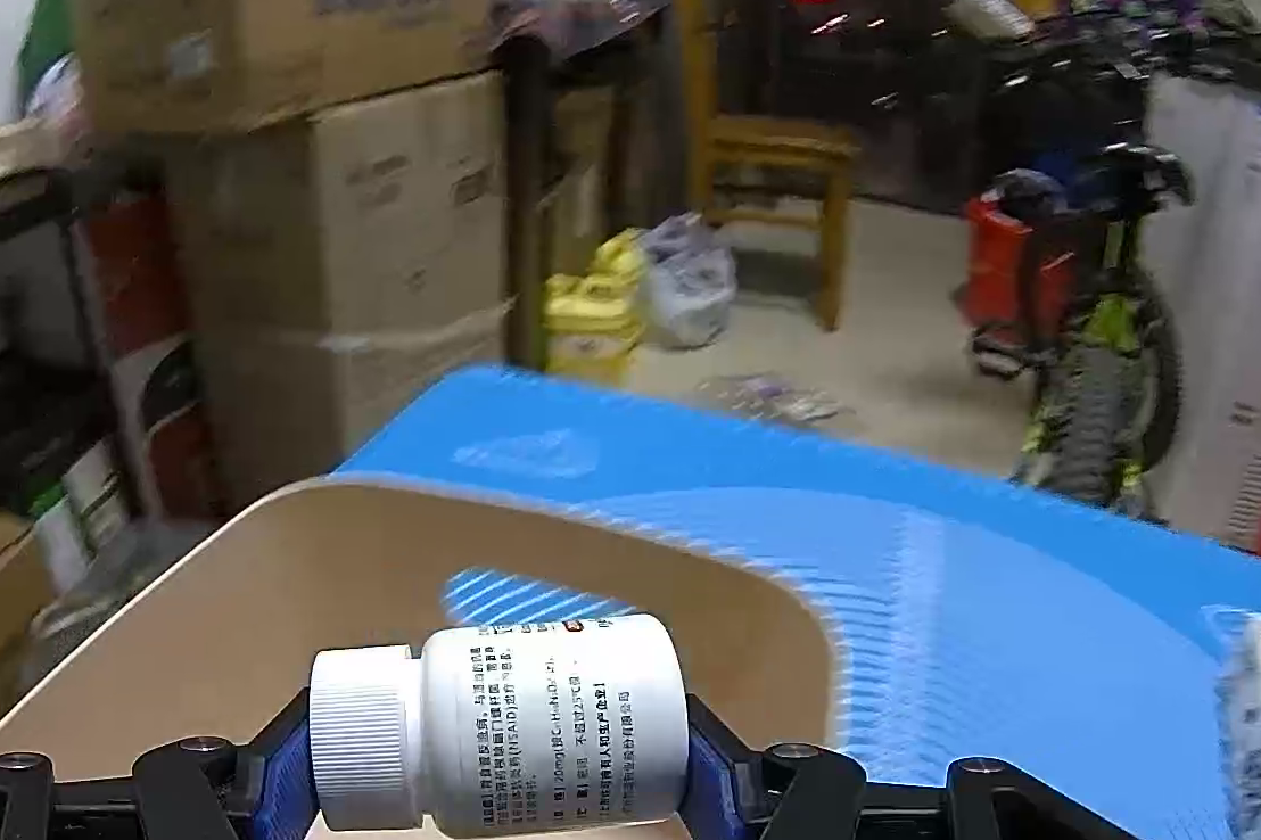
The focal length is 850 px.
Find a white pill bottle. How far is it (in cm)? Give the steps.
Position in the image: (537, 726)
Edge pixels: (311, 745), (686, 716)
Size in the image = √((686 - 311)² + (745 - 716)²) = 376 px
Real size ≈ 5.3 cm
Distance from the camera = focal length · real size / size in the image = 850 · 5.3 / 376 = 12.0 cm
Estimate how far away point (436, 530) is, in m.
0.297
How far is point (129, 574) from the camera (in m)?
0.894
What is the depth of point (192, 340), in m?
1.066
